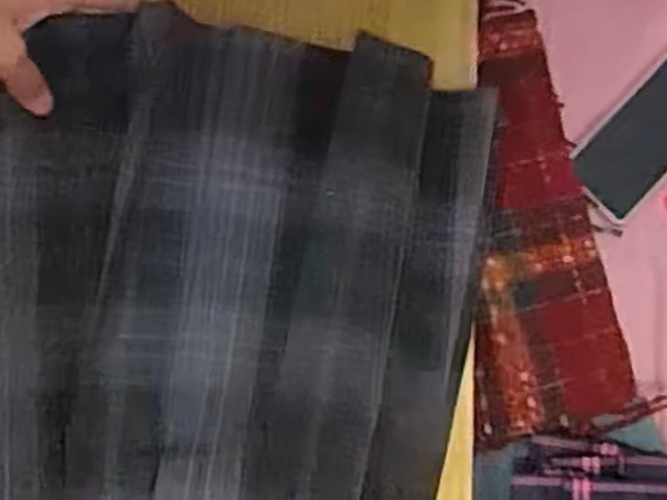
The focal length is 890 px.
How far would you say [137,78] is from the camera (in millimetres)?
448

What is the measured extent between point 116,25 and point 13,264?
0.131m

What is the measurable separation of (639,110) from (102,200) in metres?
0.570

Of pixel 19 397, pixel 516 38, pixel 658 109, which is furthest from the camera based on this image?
pixel 658 109

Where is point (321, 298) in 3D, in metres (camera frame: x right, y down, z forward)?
(-0.006, 0.024, 0.453)

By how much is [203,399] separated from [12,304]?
107mm

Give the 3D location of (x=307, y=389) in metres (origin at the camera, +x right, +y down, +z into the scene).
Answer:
(-0.013, 0.069, 0.440)

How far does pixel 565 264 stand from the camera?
29.45 inches

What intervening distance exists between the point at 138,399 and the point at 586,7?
59.4 centimetres

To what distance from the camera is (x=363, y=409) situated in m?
0.437

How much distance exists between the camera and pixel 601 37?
32.93 inches

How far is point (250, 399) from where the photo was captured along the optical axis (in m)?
0.438

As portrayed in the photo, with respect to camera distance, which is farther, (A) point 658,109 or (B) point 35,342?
(A) point 658,109

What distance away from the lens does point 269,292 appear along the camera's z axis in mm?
452

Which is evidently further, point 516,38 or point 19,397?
point 516,38

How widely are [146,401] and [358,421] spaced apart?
0.104m

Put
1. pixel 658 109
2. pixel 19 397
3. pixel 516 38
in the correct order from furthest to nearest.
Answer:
pixel 658 109 → pixel 516 38 → pixel 19 397

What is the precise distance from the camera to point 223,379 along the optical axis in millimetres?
440

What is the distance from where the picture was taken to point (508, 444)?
72.6cm

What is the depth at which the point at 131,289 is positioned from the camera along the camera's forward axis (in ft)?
1.462

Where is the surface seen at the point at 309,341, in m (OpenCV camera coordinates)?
(-0.012, 0.046, 0.446)

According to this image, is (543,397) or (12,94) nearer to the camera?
(12,94)

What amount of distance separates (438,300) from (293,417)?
0.093 meters
